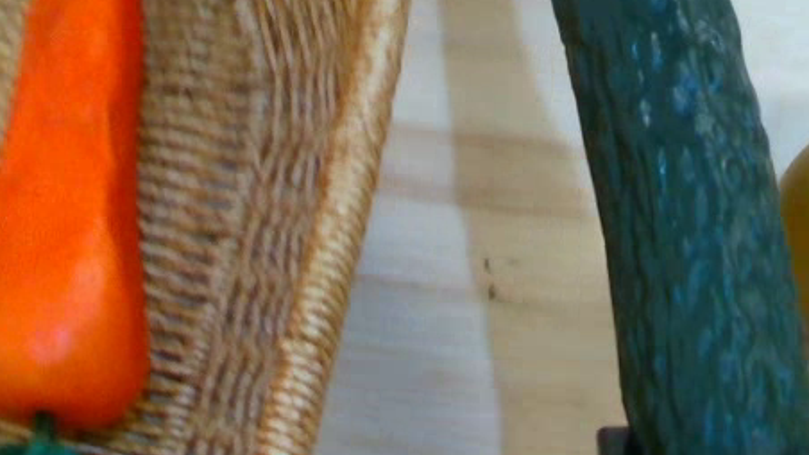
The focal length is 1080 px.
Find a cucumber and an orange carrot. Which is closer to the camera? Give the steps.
Cucumber: at (711, 357), depth ≈ 15.0 cm
Orange carrot: at (54, 334), depth ≈ 24.2 cm
Comparison: 15.0 < 24.2
Answer: cucumber
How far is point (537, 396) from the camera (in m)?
0.28
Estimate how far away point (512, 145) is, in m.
0.31
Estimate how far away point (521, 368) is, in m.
0.29
